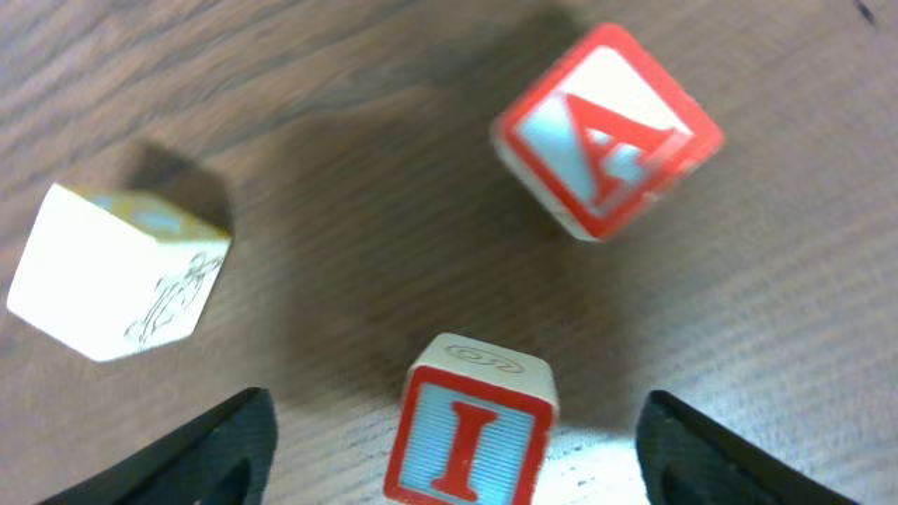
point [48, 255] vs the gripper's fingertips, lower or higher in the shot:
higher
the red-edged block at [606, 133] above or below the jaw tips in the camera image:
above
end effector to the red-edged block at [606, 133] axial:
1.4cm
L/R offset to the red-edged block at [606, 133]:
right by 2.9cm
